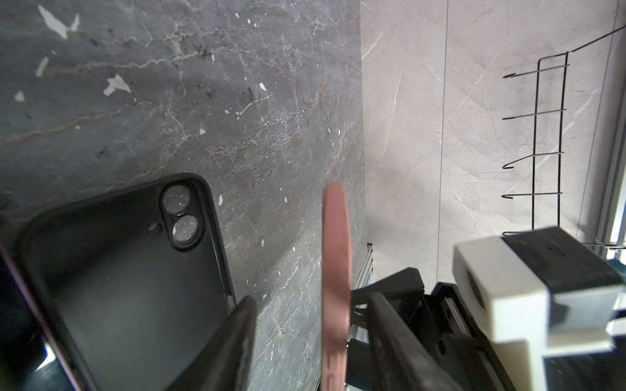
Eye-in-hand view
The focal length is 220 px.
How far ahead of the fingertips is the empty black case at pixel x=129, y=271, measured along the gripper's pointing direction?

1.4 centimetres.

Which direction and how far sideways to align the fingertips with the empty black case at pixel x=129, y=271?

8.8 centimetres left.

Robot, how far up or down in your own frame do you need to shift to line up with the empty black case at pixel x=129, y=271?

0.7 centimetres up.

